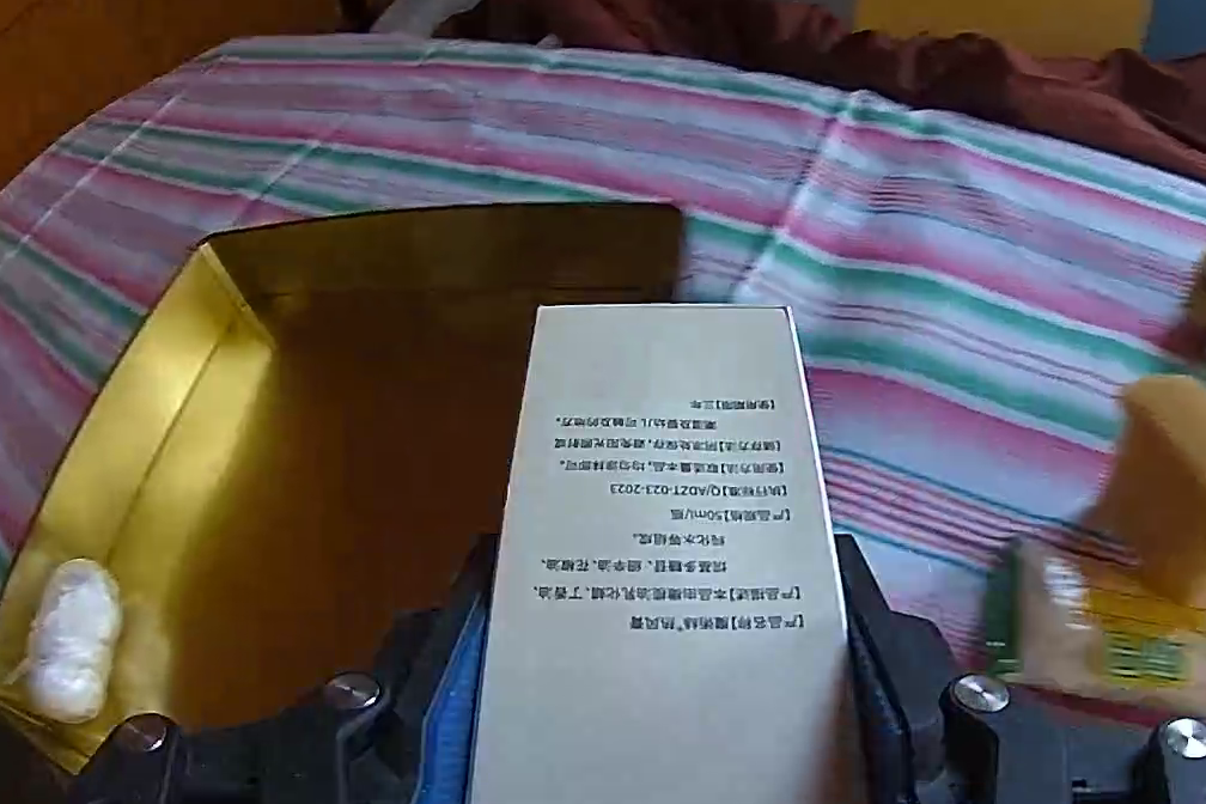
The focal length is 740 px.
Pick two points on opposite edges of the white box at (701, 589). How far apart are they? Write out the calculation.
Physical span ≈ 4.8 cm
Opposite edges: (493, 589), (840, 589)
Apparent span = 840 − 493 = 347 px
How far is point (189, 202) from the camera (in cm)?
48.5
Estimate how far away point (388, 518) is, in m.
0.28
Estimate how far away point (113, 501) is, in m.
0.29
